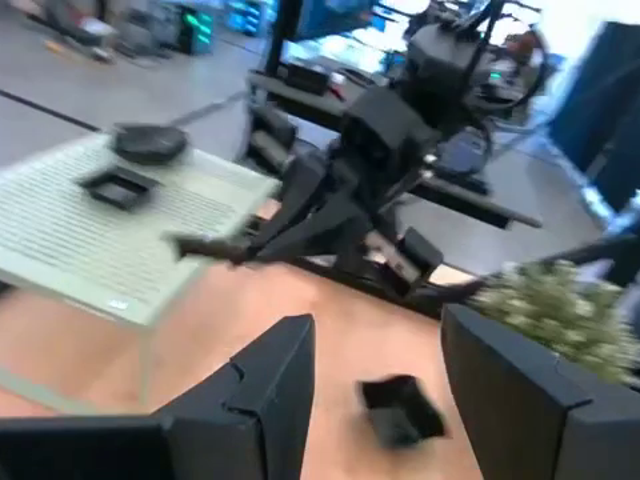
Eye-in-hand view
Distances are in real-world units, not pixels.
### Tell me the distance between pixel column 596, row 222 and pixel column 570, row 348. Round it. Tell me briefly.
About 396 cm apart.

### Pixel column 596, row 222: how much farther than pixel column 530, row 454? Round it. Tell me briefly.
364 cm farther.

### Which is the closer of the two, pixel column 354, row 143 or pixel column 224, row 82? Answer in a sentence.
I'd say pixel column 354, row 143.

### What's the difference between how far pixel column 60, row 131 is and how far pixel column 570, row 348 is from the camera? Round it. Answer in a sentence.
The gap is 218 cm.

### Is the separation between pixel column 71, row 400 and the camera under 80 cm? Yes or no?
Yes

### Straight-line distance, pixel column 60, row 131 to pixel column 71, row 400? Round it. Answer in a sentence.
I get 266 cm.

